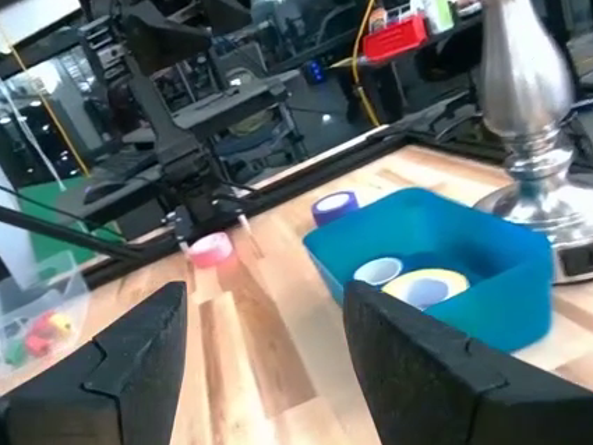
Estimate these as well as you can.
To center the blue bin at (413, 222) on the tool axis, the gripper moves 0.171 m right and 0.102 m down.
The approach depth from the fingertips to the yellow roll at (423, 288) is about 0.199 m.
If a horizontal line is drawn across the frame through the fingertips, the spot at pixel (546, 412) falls below it.
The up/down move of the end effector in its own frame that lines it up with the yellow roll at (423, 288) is 0.105 m down.
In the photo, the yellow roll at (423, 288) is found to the right of the gripper.
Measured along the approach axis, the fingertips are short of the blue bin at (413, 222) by 0.328 m.
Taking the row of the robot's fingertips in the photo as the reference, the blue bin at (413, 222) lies above it.
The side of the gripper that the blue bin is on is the right.
